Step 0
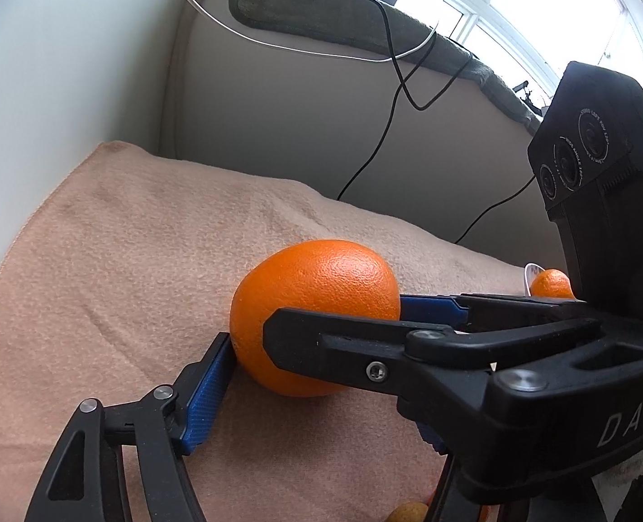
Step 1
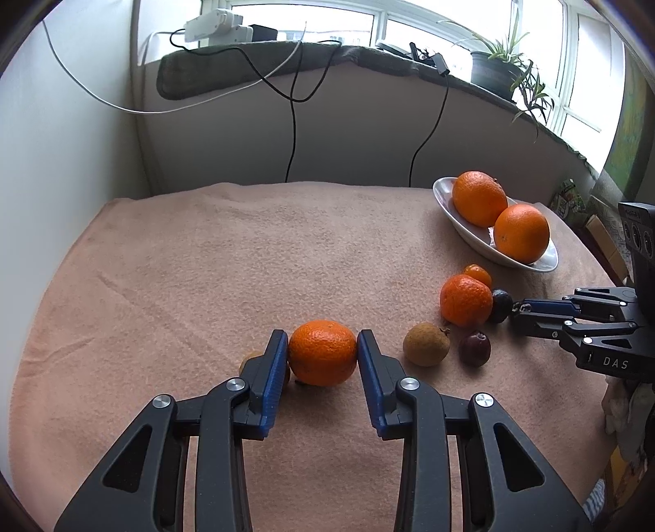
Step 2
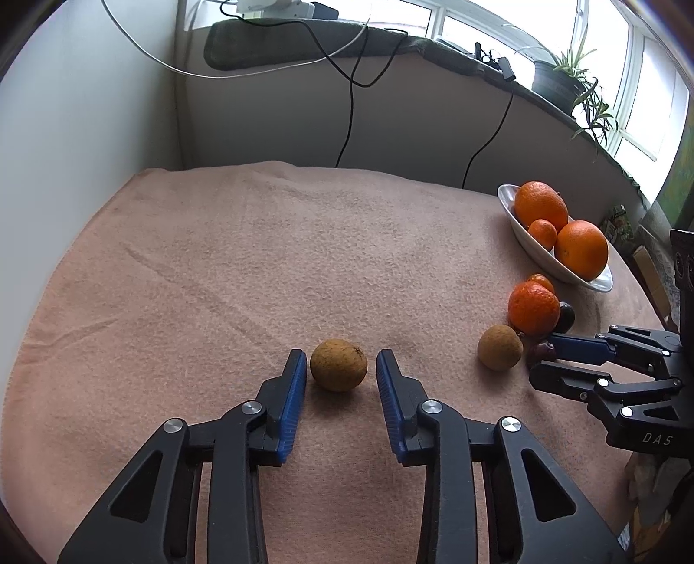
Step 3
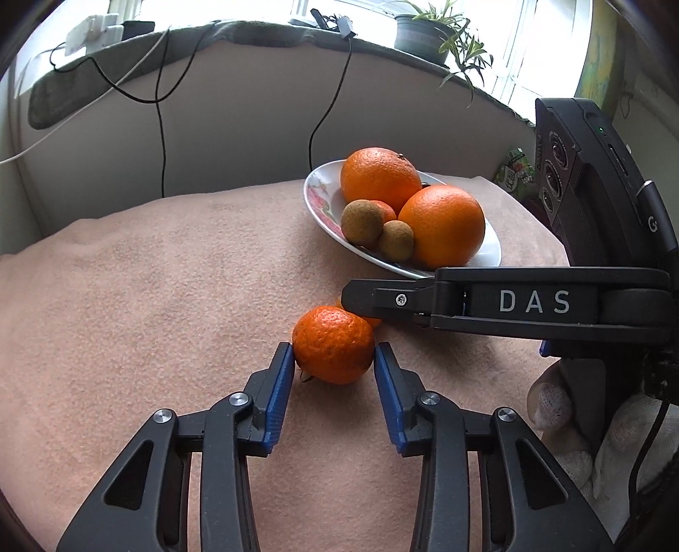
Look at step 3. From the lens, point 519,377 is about 14.0 cm away.
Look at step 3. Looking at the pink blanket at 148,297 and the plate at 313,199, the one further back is the plate.
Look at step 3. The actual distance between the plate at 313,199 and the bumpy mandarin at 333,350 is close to 12.4 cm.
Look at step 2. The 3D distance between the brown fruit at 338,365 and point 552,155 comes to 63.8 cm.
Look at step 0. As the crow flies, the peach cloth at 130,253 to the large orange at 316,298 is 10.6 cm.
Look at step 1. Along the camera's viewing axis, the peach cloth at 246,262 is 18.7 cm out.
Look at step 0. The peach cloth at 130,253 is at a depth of 12.4 cm.
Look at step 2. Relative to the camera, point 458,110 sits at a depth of 33.4 cm.
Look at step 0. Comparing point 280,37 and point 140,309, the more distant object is point 280,37.
